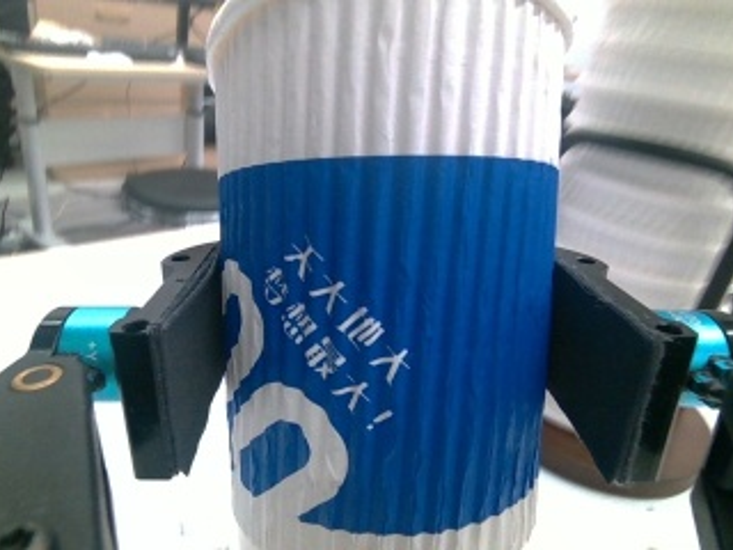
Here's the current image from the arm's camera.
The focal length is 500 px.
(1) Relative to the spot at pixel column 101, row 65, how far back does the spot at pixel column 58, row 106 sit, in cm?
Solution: 57.0 centimeters.
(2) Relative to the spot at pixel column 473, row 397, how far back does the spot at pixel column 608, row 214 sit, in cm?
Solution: 10.9 centimeters.
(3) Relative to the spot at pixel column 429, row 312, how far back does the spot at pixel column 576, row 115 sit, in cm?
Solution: 12.5 centimeters.
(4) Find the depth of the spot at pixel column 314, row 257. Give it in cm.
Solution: 6.8 centimeters.
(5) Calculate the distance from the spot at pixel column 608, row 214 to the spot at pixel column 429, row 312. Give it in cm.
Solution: 13.9 centimeters.
